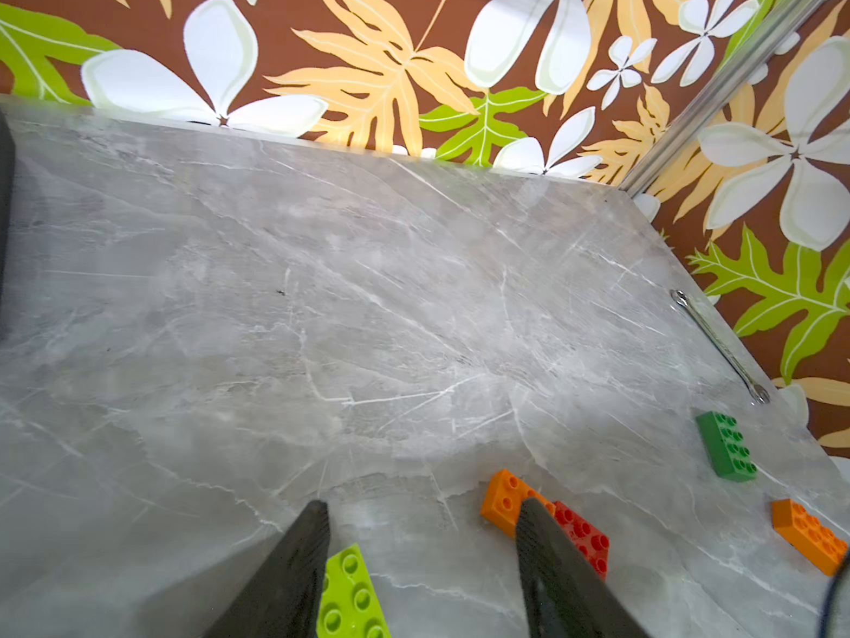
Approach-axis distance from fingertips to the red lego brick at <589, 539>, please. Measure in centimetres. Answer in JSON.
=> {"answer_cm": 10.9}
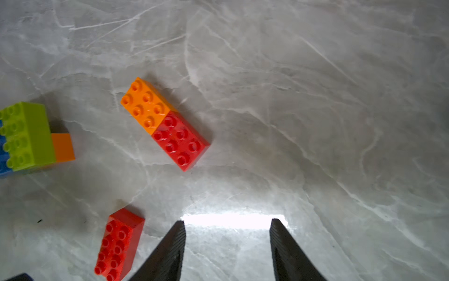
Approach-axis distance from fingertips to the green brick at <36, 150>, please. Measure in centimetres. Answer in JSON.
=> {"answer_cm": 7.9}
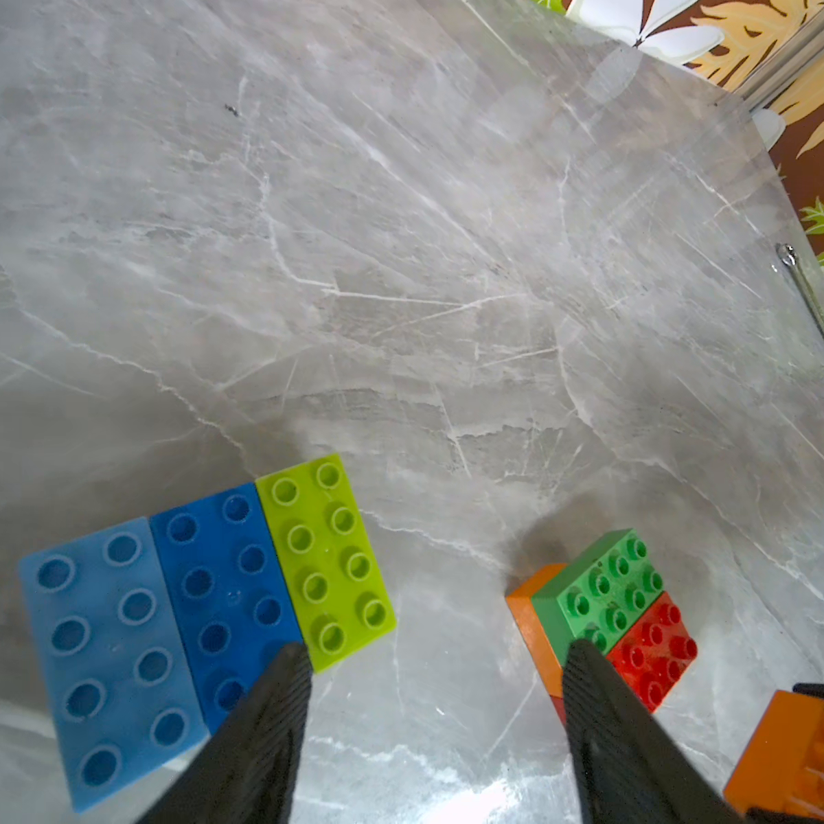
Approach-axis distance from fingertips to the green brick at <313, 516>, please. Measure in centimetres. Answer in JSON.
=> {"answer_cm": 6.8}
